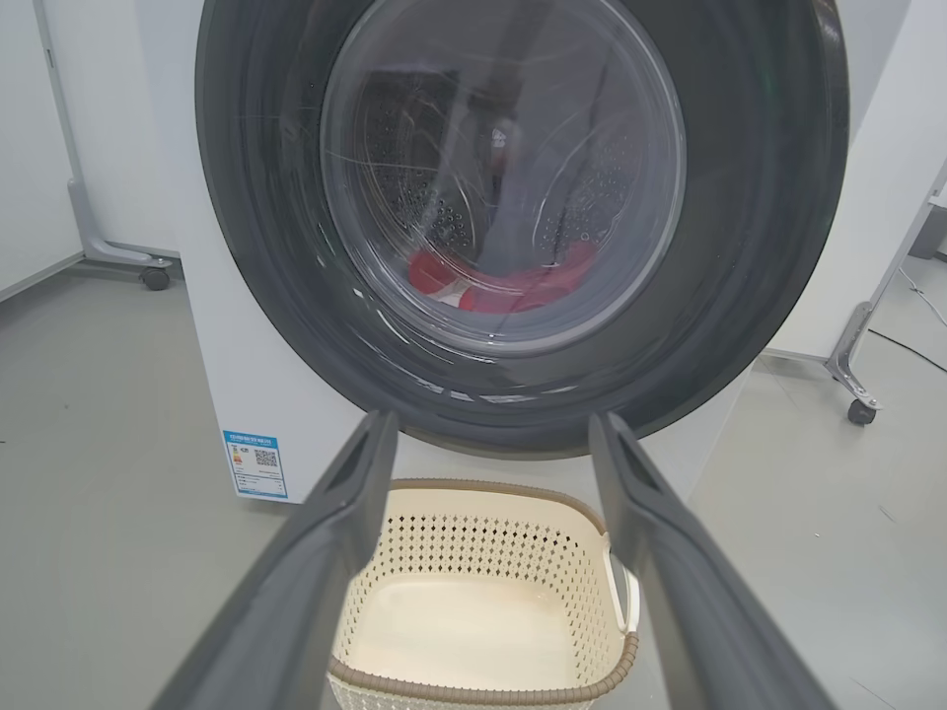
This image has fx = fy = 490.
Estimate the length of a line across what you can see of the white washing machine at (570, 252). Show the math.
True size ≈ 53.0 cm
Opposite edges: (181, 252), (819, 252)
Size in the image = 819 − 181 = 638 px
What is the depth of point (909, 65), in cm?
80.9
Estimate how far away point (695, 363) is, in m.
0.381
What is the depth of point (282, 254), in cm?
42.3
